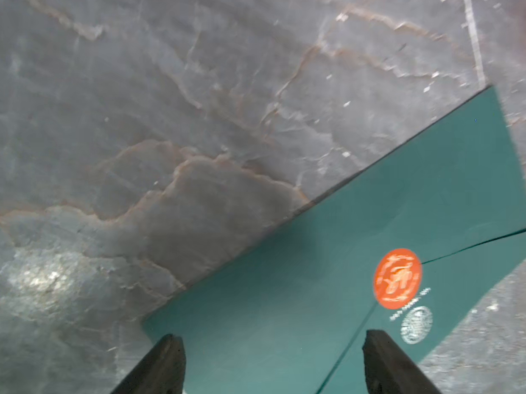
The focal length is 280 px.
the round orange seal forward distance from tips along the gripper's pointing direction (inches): 2
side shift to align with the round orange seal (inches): right by 3
